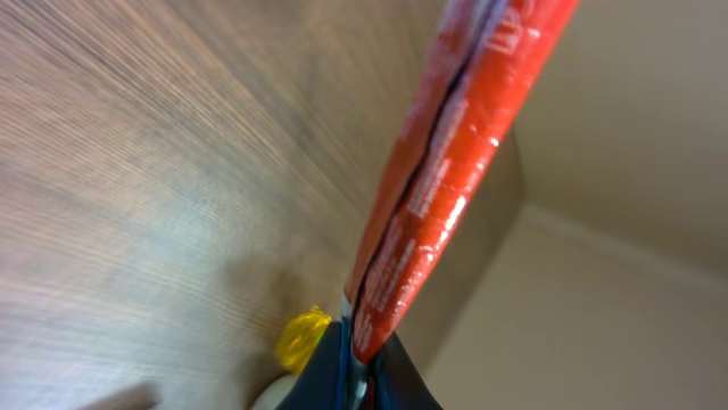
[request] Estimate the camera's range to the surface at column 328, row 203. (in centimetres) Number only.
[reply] 30.0
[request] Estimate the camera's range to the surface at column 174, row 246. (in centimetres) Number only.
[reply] 21.6
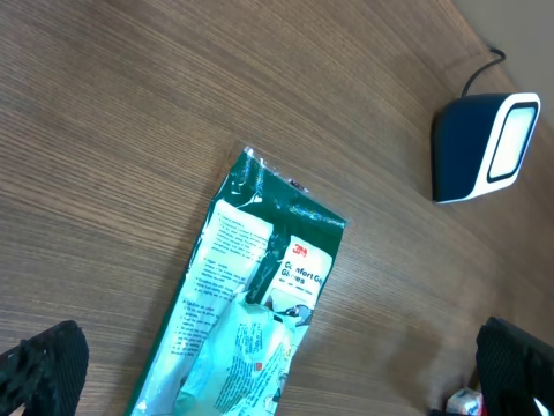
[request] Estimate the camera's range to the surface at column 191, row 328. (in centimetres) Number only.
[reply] 27.1
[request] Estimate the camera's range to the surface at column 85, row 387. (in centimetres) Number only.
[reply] 24.8
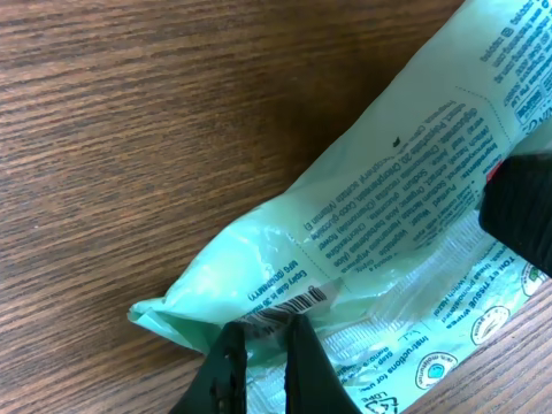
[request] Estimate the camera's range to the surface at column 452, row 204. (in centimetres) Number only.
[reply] 8.0
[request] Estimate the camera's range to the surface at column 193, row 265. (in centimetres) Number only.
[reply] 8.2
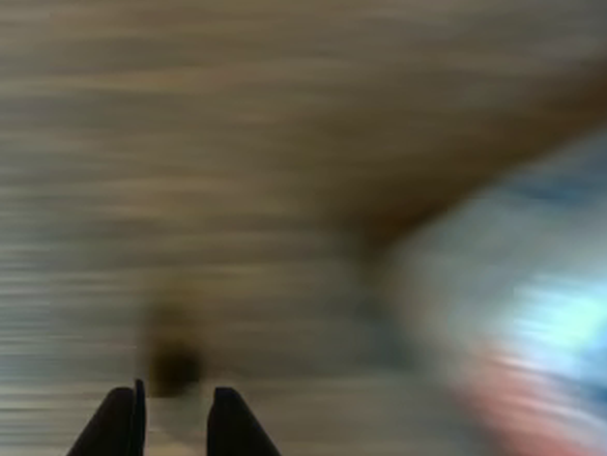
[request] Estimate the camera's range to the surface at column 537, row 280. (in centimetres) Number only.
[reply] 8.2
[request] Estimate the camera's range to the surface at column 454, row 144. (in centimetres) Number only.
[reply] 9.1
